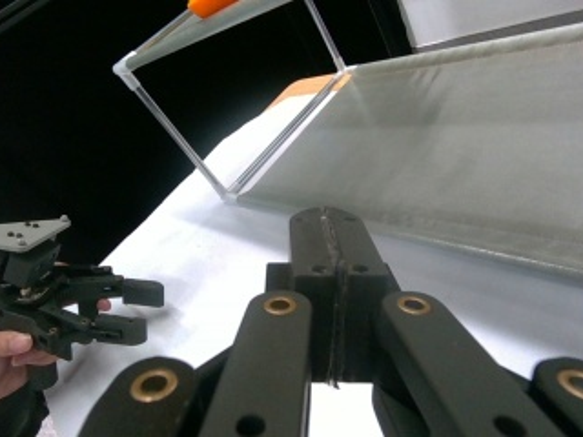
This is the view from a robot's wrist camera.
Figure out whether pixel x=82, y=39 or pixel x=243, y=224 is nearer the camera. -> Pixel x=243, y=224
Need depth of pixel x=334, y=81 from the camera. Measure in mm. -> 561 millimetres
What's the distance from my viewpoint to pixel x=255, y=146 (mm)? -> 565 millimetres
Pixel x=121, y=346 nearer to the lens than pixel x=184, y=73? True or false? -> True
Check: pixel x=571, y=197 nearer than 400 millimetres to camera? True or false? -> True
